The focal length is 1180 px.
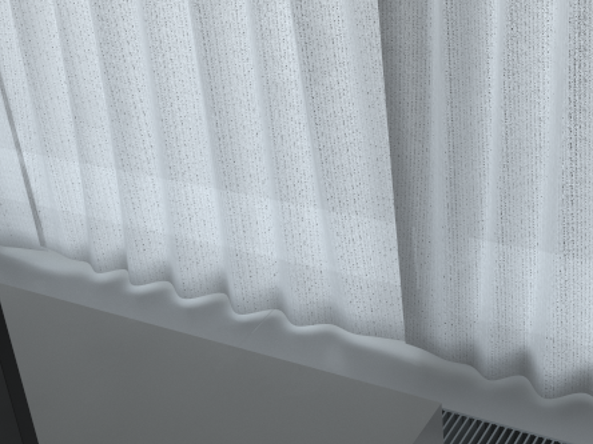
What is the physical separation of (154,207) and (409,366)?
744 millimetres

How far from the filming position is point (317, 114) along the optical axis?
2.43 m

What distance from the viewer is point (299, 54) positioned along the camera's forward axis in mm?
2369

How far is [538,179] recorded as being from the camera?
2.28 m

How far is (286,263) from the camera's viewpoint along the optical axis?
271 cm

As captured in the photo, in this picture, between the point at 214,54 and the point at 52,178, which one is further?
the point at 52,178

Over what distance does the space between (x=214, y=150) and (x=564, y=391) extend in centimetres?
91

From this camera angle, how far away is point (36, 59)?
110 inches

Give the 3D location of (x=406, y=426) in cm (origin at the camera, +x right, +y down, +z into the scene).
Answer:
(16, 29, 169)

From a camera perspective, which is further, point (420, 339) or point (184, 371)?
point (420, 339)

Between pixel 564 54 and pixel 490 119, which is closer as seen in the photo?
pixel 564 54

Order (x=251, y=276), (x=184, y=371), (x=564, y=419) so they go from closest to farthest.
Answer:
1. (x=184, y=371)
2. (x=564, y=419)
3. (x=251, y=276)

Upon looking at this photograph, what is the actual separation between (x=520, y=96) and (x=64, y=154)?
1.26 meters

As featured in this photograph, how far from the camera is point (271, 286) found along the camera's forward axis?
111 inches

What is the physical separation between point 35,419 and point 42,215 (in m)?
1.39

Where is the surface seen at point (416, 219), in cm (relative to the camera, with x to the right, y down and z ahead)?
(25, -1, 245)

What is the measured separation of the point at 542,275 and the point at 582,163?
30 cm

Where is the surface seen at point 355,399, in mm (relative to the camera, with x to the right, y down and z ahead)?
(88, 262, 1751)

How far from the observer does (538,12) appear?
2.11m

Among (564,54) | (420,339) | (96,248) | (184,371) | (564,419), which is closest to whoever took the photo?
(184,371)

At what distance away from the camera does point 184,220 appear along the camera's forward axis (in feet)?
9.24

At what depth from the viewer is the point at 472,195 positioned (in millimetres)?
2345

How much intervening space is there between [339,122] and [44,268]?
43.1 inches
